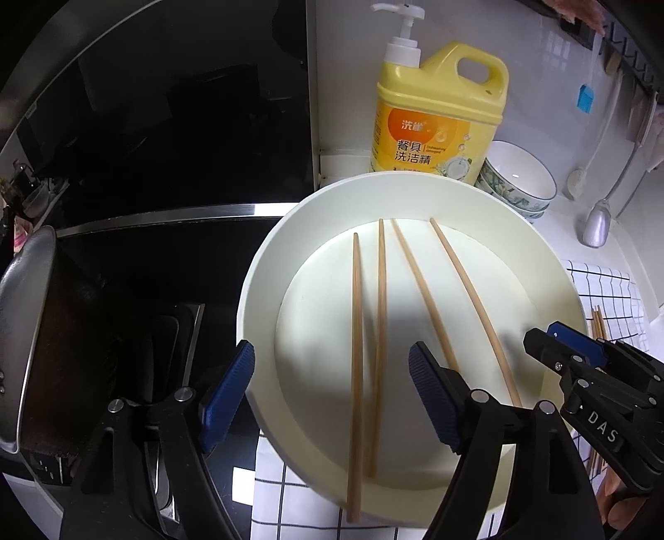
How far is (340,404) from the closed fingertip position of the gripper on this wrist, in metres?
0.071

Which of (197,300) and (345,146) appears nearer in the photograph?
(197,300)

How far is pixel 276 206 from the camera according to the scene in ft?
1.002

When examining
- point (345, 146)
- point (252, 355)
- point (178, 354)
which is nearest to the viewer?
point (252, 355)

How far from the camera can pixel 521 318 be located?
0.675 ft

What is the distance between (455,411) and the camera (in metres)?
0.068

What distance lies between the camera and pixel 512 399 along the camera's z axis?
16.1 centimetres

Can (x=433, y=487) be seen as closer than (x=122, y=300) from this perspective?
Yes

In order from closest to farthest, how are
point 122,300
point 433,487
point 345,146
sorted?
1. point 433,487
2. point 122,300
3. point 345,146

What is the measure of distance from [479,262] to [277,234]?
208 millimetres

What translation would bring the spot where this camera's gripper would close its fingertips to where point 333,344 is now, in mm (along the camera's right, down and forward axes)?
(1, 17, 66)

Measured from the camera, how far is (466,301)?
217 mm

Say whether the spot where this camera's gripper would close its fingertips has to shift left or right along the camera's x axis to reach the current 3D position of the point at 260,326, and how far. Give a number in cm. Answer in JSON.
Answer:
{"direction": "left", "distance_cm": 5.0}

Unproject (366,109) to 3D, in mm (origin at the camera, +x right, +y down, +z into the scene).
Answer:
(44, -216, 274)

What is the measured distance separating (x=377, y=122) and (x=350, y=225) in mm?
114

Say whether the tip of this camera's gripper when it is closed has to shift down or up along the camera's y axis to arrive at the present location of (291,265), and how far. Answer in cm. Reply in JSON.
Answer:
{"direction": "up", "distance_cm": 4.5}

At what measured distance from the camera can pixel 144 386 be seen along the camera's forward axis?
0.146 meters

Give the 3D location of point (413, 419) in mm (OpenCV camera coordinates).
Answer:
(61, 106, 163)

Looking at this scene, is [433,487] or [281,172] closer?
[433,487]

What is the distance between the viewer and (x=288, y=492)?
0.143 meters

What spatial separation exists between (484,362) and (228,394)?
20.2 cm

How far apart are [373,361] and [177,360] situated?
183mm

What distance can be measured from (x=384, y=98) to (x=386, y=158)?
0.069 meters

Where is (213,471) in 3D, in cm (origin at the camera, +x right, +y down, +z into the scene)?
(-10.0, 16.2, 15.0)

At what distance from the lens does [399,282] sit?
0.227 meters

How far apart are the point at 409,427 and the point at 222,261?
0.251 meters

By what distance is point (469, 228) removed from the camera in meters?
0.254
